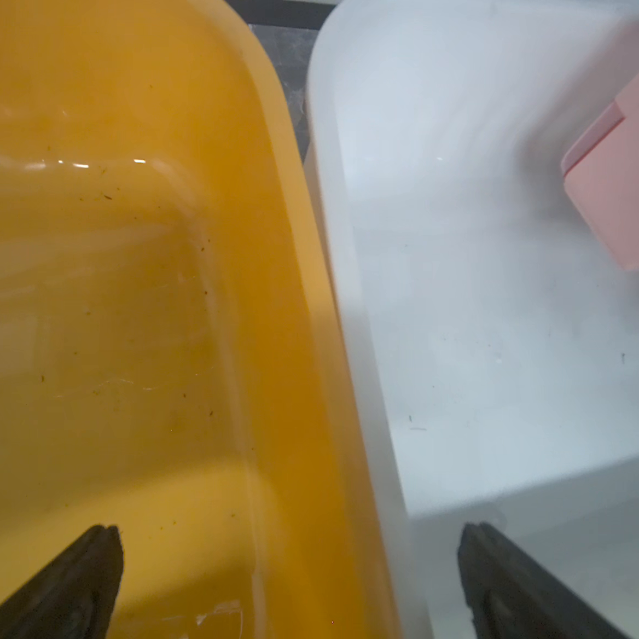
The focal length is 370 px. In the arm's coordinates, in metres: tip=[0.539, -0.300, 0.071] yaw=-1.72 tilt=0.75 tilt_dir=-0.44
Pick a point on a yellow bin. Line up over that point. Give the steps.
Yellow bin: pixel (56, 347)
Spot straight below the gripper: (254, 503)
Offset right in the image ≈ -0.076 m
Offset up in the image ≈ 0.054 m
Image right, in the arm's axes = (cos(yaw), sin(yaw)) = (cos(-1.72), sin(-1.72)) = (-0.149, -0.989)
Image up, in the arm's axes = (-sin(yaw), cos(yaw)) = (0.989, -0.149)
Move = offset right × image right + offset up × image up = -0.076 × (-0.149, -0.989) + 0.054 × (0.989, -0.149) = (0.065, 0.067) m
New position = tip + move = (0.539, -0.300) + (0.065, 0.067) = (0.604, -0.233) m
Distance to move = √(0.065² + 0.067²) = 0.093 m
Lined up already (within 0.02 m)? 0.093 ≥ 0.02, so no
